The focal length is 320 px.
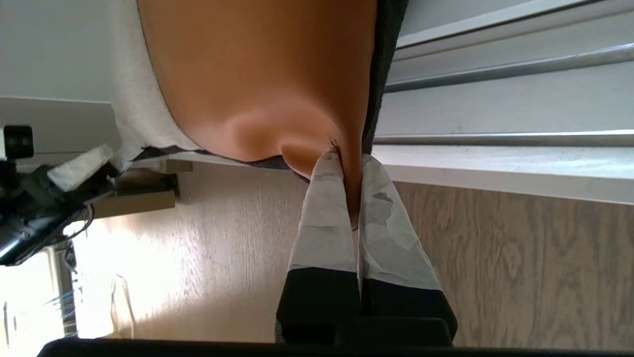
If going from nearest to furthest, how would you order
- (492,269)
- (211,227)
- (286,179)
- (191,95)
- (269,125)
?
1. (269,125)
2. (191,95)
3. (492,269)
4. (286,179)
5. (211,227)

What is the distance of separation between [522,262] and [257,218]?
1.305 feet

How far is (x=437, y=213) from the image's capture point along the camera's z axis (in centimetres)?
31.7

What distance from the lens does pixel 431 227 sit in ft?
1.059

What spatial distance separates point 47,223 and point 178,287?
1.767ft

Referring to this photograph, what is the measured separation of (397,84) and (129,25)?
211mm

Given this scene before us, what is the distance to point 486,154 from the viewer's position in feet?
0.715

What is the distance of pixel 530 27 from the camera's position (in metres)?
0.194

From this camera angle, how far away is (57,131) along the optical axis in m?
0.544

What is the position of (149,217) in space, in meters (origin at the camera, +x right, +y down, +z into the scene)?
(-0.515, 0.118, 0.967)

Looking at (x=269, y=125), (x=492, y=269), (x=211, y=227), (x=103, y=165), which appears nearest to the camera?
(x=269, y=125)

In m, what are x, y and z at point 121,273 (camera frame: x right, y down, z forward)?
(-0.837, 0.399, 1.337)

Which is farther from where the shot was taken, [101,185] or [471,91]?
[101,185]

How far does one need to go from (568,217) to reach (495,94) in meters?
0.118

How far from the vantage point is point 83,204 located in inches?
15.05

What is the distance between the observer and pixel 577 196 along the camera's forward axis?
18.7 cm

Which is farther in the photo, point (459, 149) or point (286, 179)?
point (286, 179)

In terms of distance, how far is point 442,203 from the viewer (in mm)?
312

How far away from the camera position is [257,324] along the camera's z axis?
0.580 m

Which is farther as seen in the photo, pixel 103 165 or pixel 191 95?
pixel 103 165

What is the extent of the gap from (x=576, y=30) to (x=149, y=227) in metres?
1.064

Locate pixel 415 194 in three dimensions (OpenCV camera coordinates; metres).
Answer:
(0.101, 0.016, 0.331)

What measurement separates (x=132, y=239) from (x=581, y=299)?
1253 millimetres
